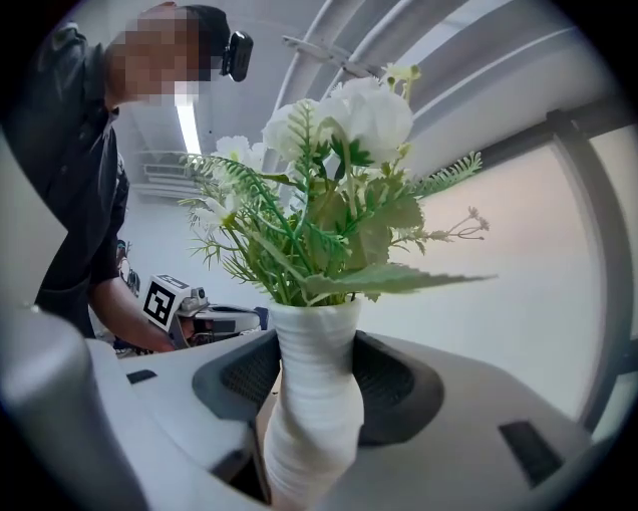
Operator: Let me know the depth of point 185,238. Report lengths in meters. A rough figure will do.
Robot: 2.22 m
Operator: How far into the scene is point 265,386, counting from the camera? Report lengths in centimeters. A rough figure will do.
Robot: 7 cm
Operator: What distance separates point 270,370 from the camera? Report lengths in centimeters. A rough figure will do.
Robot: 8 cm
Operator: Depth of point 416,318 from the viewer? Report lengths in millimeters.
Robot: 704 mm
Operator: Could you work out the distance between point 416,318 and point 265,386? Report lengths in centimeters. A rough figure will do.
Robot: 89 cm
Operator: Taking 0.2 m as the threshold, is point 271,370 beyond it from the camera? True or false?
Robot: False
